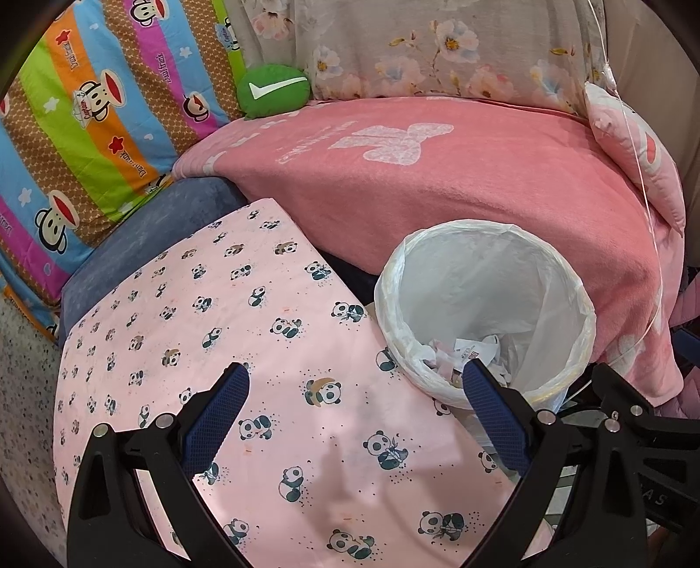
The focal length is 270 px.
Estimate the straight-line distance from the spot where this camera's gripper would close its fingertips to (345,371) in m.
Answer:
0.116

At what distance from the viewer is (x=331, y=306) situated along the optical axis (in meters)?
0.292

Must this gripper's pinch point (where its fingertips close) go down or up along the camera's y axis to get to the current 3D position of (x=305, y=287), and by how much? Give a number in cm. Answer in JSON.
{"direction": "up", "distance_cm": 3.3}

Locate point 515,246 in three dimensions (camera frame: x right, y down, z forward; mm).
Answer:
(212, -53, 312)

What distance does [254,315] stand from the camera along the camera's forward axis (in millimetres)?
302

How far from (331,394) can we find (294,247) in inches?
8.81

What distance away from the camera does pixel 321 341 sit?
26.3 centimetres

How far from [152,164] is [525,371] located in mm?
1268

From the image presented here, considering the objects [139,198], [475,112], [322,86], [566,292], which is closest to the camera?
[566,292]

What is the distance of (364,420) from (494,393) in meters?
0.152

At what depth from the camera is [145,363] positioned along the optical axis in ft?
0.899

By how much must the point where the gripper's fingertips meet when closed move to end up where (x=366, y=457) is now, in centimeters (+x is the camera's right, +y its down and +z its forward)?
(0.8, 10.1, 5.2)

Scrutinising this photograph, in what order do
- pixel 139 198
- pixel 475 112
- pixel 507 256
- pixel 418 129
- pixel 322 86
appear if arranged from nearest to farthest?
pixel 507 256 < pixel 418 129 < pixel 475 112 < pixel 139 198 < pixel 322 86

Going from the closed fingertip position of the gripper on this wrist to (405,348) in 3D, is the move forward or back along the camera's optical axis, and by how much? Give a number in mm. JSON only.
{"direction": "forward", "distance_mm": 89}

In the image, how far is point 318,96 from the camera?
1030 millimetres

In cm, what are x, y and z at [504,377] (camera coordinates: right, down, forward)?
(23.9, 14.8, 37.1)

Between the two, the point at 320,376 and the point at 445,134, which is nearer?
the point at 320,376

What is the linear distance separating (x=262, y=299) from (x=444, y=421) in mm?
246

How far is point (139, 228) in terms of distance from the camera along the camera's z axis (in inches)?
25.08

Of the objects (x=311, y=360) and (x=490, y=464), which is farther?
(x=311, y=360)

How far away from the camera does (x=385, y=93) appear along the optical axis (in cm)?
88.6

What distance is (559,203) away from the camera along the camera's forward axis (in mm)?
300

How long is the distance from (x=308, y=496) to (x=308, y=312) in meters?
0.189

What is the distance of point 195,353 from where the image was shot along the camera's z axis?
10.89 inches

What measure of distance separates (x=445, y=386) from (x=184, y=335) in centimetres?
31.4

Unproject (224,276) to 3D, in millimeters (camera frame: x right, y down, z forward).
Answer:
(-193, -14, 362)
